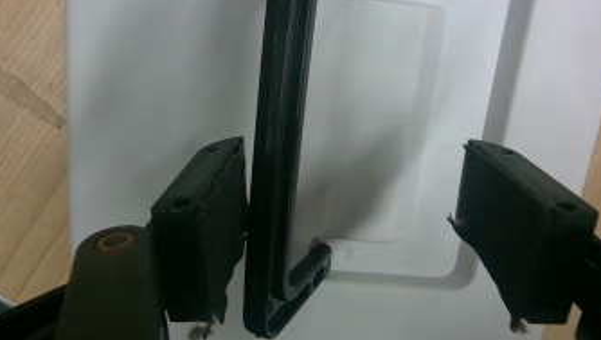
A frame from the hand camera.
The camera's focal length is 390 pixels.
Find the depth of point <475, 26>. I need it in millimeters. 135 mm from the camera.
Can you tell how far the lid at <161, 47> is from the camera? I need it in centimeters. 13.6 cm, roughly.
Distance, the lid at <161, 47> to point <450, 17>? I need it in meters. About 0.102 m.
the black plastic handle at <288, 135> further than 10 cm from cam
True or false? false
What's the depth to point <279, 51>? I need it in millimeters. 75 mm.
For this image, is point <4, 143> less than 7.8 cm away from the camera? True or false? false
